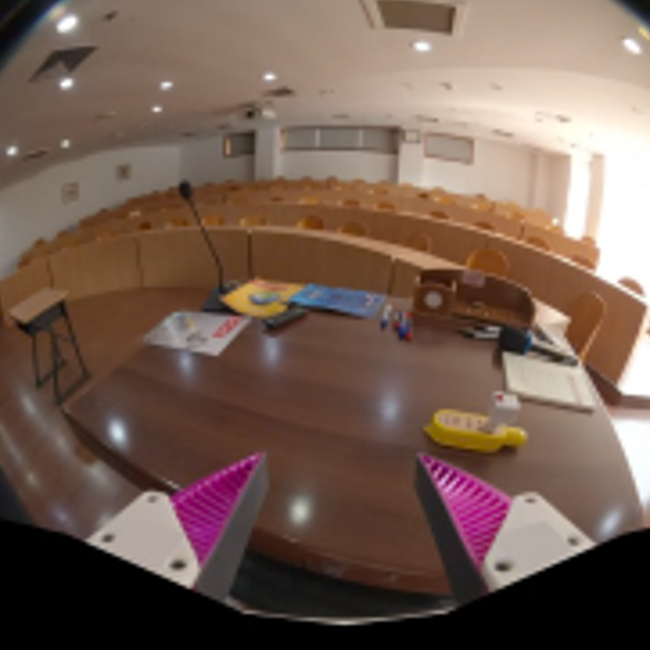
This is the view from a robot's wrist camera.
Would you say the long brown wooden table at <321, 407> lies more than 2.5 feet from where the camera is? No
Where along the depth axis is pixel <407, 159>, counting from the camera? 20.1 feet
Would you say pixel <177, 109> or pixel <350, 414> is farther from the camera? Pixel <177, 109>
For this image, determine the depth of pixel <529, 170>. 17.1 feet
